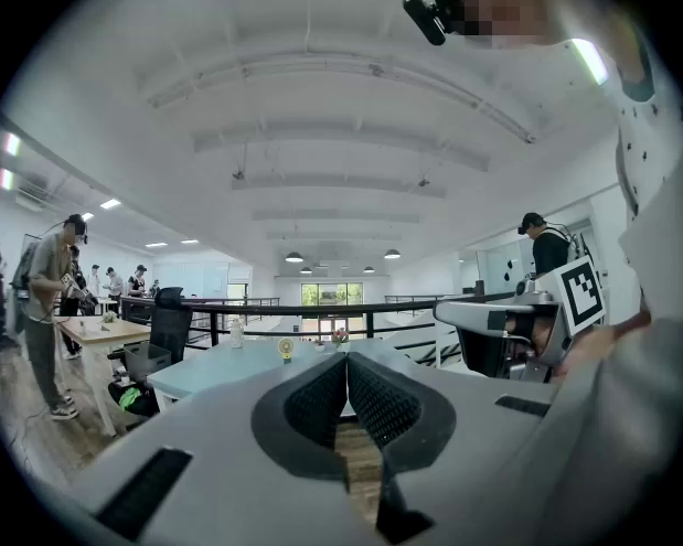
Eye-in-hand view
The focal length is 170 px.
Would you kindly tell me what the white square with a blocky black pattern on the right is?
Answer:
It is a fiducial marker, a printed tag that cameras can track.
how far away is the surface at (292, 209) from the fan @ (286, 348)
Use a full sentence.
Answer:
The straight-line distance between the fan @ (286, 348) and the surface at (292, 209) is 4.57m.
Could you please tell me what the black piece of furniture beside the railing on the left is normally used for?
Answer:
It is a chair, which is normally used for sitting on.
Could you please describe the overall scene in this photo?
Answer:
This is a wide fisheye view of a bright, white-walled indoor space with a high ceiling, taken from just behind a gripper's dark textured fingers. Several people wearing caps are standing around, some of them near tables on the left. Railings run across the middle, and a window with greenery outside can be seen in the distance.
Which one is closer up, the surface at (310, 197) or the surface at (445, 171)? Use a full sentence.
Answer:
In the depth comparison of the surface at (310, 197) and the surface at (445, 171), the closer one is the surface at (445, 171).
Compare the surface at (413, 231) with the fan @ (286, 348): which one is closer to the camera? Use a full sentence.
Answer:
Measured from the camera, the closer of the surface at (413, 231) and the fan @ (286, 348) is the fan @ (286, 348).
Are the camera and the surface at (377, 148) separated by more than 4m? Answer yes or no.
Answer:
no
